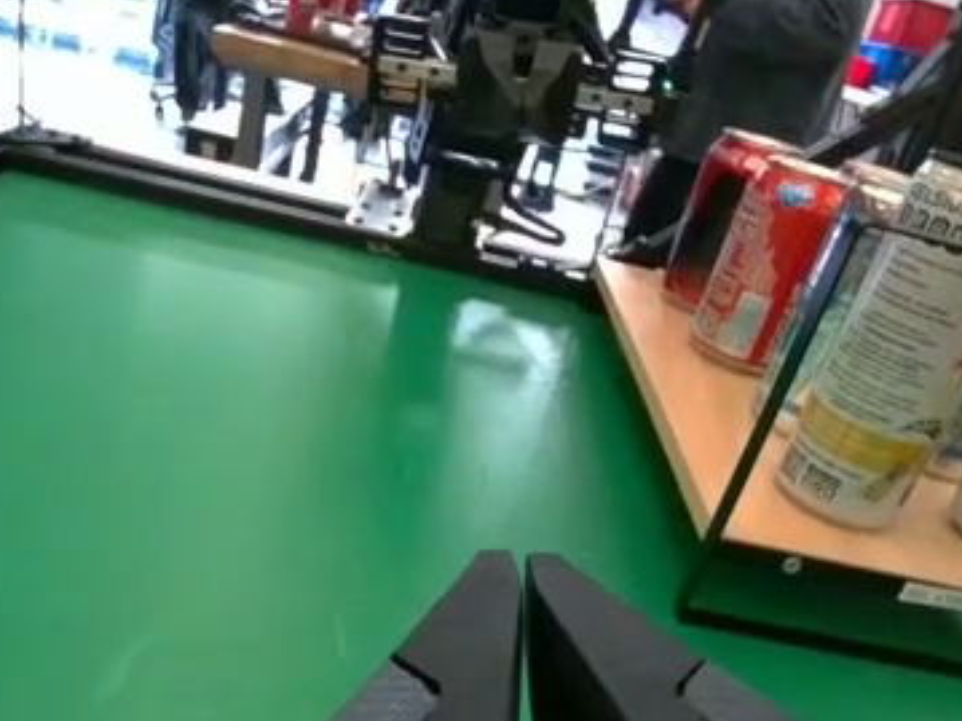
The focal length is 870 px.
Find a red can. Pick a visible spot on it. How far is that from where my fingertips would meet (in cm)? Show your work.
Where the fingertips would meet: at (519, 595), depth ≈ 11.0 cm
Red can: at (791, 202), depth ≈ 49.2 cm
Forward = object depth - fingertip depth = 49.2 - 11.0 = 38.2 cm
Right of the fingertips ≈ 19.1 cm
Down from the fingertips ≈ -15.6 cm
Distance = sqrt(forward^2 + right^2 + down^2) = sqrt(38.2^2 + 19.1^2 + (-15.6)^2) = 45.5 cm
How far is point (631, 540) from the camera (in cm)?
42.2
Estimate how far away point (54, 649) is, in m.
0.270
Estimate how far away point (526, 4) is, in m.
0.546
